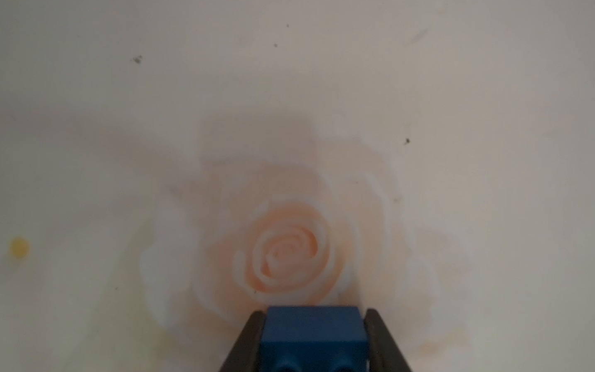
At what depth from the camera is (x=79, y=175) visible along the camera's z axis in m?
0.10

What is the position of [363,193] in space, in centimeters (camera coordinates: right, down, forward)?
(2.5, 0.2, 10.5)

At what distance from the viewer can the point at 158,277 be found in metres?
0.11

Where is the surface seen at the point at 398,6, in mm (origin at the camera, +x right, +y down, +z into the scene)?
(38, -64, 100)

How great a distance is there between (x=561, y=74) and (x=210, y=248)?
15.1 cm

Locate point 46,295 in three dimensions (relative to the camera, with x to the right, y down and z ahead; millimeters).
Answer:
(-87, 35, 107)

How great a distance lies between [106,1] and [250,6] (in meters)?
0.05

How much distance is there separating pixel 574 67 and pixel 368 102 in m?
0.09

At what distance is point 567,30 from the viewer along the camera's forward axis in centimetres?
10.1

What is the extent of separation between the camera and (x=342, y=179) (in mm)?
104

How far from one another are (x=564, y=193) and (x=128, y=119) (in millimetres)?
169

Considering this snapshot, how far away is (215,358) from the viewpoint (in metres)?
0.11

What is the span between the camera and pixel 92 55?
0.10 meters

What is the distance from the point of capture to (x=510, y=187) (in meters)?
0.10

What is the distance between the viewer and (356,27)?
0.10m

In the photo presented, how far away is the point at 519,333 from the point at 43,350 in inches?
7.03

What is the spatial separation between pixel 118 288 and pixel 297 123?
0.278 feet

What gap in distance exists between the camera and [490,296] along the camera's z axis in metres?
0.11
